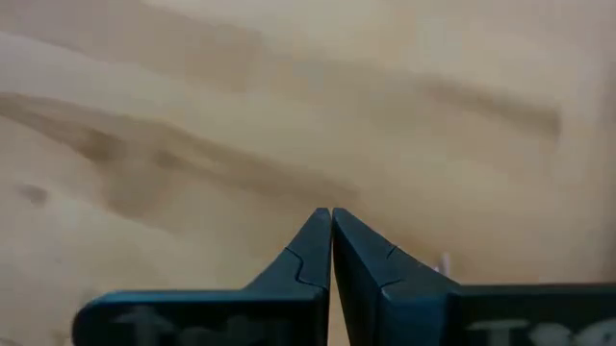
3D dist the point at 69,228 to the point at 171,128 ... 9 cm
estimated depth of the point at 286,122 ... 19 cm
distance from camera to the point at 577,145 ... 18 cm
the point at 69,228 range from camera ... 19 cm
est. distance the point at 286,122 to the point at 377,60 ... 7 cm
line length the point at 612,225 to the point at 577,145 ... 5 cm
